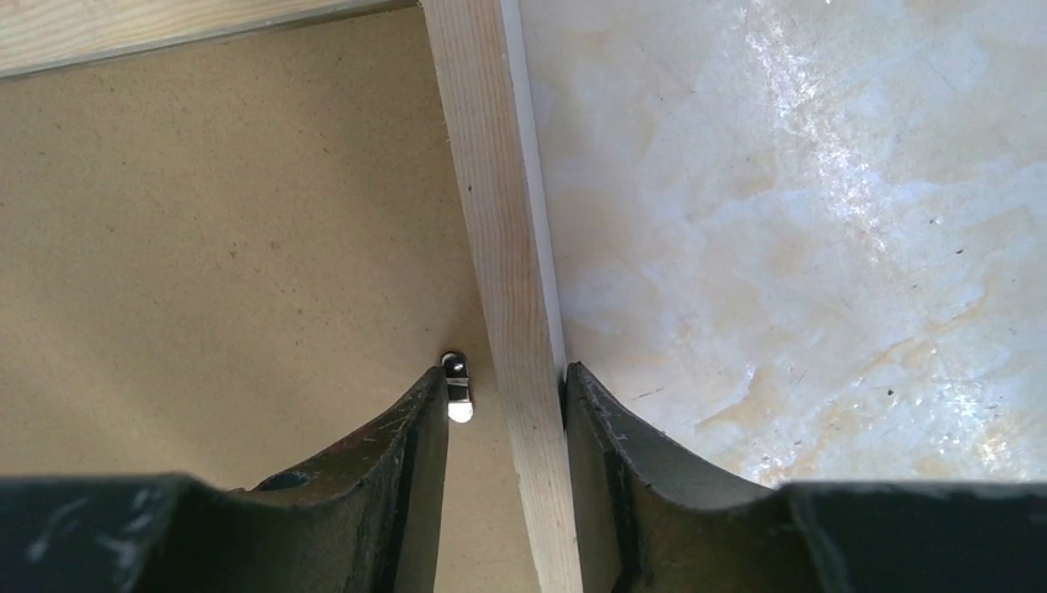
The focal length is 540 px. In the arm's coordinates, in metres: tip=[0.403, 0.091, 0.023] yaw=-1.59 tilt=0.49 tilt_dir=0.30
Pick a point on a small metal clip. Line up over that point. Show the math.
Small metal clip: at (463, 416)
Where the gripper would land: (509, 373)
Gap right in the image ≈ -0.014 m
Gap up in the image ≈ -0.017 m
Image right, in the arm's axes = (cos(yaw), sin(yaw)) = (cos(-1.59), sin(-1.59)) = (-0.019, -1.000)
Image up, in the arm's axes = (-sin(yaw), cos(yaw)) = (1.000, -0.019)
Move = gap right * image right + gap up * image up = -0.014 * (-0.019, -1.000) + (-0.017) * (1.000, -0.019) = (-0.017, 0.014) m
New position = tip + move = (0.403, 0.091) + (-0.017, 0.014) = (0.386, 0.105) m
Distance to move = sqrt((-0.017)^2 + 0.014^2) = 0.022 m
Lined up to begin with (within 0.02 m)? 0.022 >= 0.02, so no
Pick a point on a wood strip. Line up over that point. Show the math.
Wood strip: at (474, 25)
Where the gripper would land: (509, 373)
Gap right in the image ≈ -0.004 m
Gap up in the image ≈ 0.085 m
Image right, in the arm's axes = (cos(yaw), sin(yaw)) = (cos(-1.59), sin(-1.59)) = (-0.019, -1.000)
Image up, in the arm's axes = (-sin(yaw), cos(yaw)) = (1.000, -0.019)
Move = gap right * image right + gap up * image up = -0.004 * (-0.019, -1.000) + 0.085 * (1.000, -0.019) = (0.085, 0.002) m
New position = tip + move = (0.403, 0.091) + (0.085, 0.002) = (0.488, 0.093) m
Distance to move = sqrt(0.085^2 + 0.002^2) = 0.085 m
Lined up to begin with (within 0.02 m)? 0.085 >= 0.02, so no
